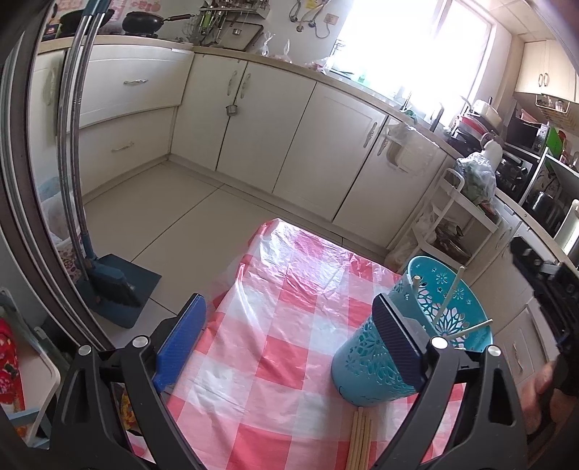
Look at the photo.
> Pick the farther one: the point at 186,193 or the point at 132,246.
point at 186,193
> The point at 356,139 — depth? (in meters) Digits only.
0.966
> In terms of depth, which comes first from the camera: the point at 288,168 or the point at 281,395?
point at 281,395
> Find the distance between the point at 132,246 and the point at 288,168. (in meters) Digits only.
0.841
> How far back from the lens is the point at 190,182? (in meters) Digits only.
1.204
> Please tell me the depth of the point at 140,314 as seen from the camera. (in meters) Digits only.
0.559
